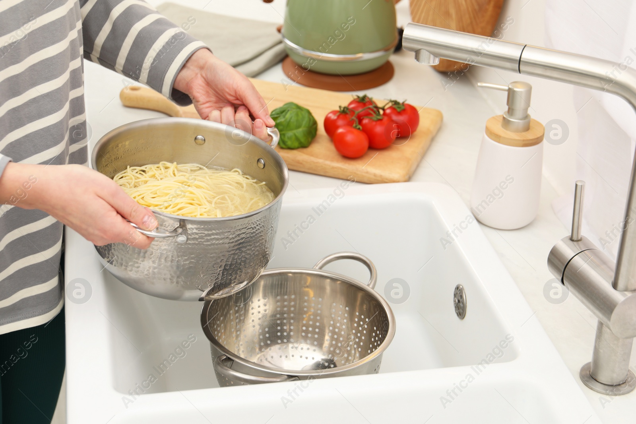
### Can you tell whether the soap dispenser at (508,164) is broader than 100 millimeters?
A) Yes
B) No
B

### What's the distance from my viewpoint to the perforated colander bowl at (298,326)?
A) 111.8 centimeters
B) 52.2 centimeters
A

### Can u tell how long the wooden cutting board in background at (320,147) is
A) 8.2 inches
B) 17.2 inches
B

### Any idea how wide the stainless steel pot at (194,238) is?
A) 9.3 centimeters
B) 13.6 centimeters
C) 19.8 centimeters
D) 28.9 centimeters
C

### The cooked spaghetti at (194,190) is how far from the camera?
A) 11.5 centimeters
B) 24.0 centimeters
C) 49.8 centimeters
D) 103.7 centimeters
D

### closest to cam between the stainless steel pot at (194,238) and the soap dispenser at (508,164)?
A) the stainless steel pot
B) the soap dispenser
A

